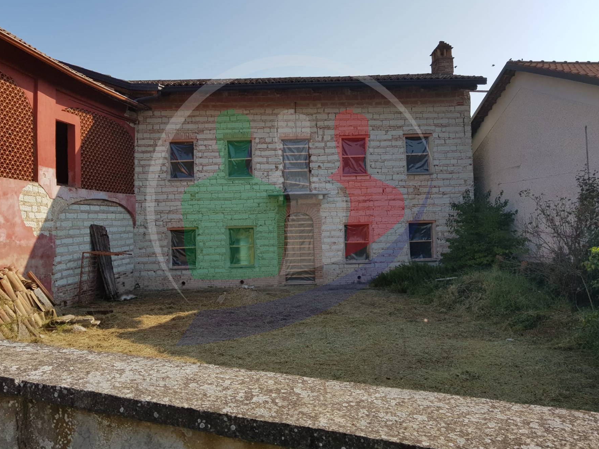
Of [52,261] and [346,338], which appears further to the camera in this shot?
[52,261]

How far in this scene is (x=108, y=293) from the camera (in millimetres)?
11181

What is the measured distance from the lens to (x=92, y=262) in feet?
36.4

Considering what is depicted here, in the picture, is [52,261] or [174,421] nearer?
[174,421]

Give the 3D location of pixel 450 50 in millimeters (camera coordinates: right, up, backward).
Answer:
(5318, 6123, -14848)

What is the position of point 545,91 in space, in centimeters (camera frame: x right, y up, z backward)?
(608, 329, -1047)

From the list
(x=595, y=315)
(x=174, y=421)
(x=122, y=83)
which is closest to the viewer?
(x=174, y=421)

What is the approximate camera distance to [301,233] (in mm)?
13611

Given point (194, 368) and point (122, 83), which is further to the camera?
point (122, 83)

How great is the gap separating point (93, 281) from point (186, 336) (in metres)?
5.02

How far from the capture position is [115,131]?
1244 cm

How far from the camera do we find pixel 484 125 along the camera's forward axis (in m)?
14.1

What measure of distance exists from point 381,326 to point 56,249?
24.8ft

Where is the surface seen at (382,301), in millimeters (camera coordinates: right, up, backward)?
(2065, -1918, -10537)

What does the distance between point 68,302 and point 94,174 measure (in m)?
3.50

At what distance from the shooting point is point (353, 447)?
136 cm

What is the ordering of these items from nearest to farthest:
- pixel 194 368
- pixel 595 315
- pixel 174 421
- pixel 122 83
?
pixel 174 421 → pixel 194 368 → pixel 595 315 → pixel 122 83

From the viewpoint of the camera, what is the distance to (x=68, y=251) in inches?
400

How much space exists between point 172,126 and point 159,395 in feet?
42.7

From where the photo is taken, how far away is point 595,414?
1517 millimetres

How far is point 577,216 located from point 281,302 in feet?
22.3

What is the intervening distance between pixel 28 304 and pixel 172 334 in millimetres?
2954

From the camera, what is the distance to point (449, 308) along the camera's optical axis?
30.4ft
